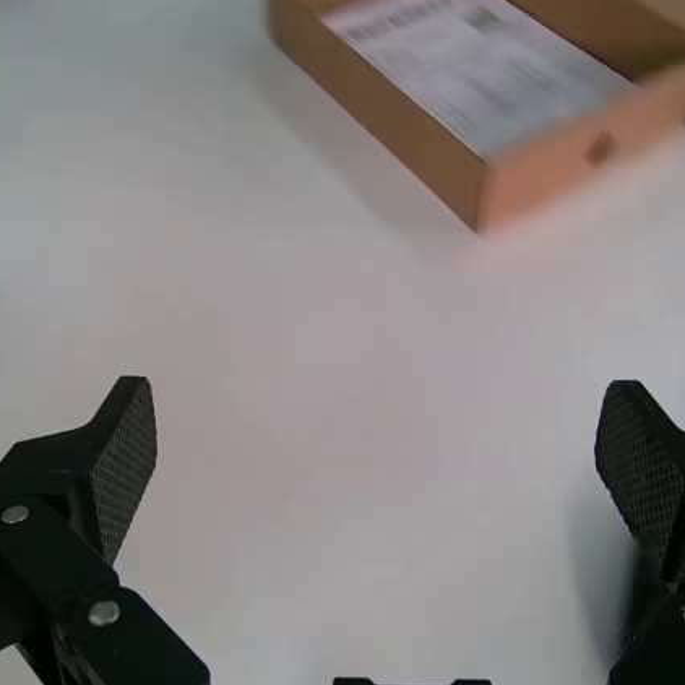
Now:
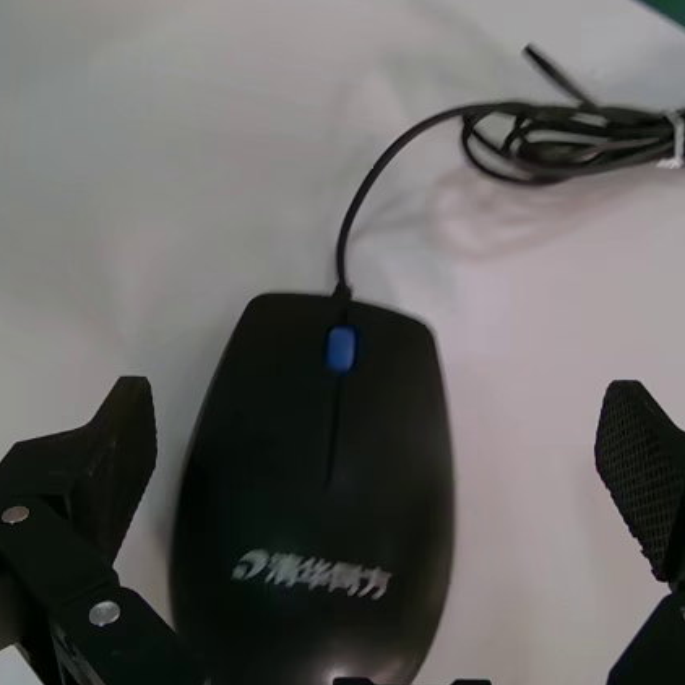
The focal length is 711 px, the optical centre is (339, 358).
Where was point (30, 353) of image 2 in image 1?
[516, 509]
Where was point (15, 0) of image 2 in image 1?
[495, 273]
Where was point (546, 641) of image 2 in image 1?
out of view
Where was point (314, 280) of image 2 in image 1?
out of view
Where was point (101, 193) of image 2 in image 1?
[551, 410]
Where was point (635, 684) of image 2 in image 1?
on the gripper
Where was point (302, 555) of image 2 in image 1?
out of view
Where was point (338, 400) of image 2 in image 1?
out of view
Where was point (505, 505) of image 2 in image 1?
out of view
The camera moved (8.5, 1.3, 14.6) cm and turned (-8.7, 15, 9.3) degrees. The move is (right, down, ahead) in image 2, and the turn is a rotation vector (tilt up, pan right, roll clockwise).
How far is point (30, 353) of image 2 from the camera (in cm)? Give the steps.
Same point in image 1: (516, 509)
Lens distortion: small
With the camera's turn undone = (516, 509) rotated by (8.7, -15, -9.3) degrees = (338, 382)
Parallax in x = 338 - 30 = 308 px
Pixels from centre = 338 - 339 = -1 px
Depth = (focal length * move right - pixels from centre * move ahead) / parallax = (711 * 8.5 - (-1) * 14.6) / 308 = (6043.5 - (-14.6)) / 308 = 6058.1 / 308 = 19.7 cm
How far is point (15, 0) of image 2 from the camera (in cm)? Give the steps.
Same point in image 1: (495, 273)
Lens distortion: small
With the camera's turn undone = (495, 273) rotated by (8.7, -15, -9.3) degrees = (284, 154)
Parallax in x = 284 - 15 = 269 px
Pixels from centre = 284 - 339 = -55 px
Depth = (focal length * move right - pixels from centre * move ahead) / parallax = (711 * 8.5 - (-55) * 14.6) / 269 = (6043.5 - (-803)) / 269 = 6846.5 / 269 = 25.5 cm
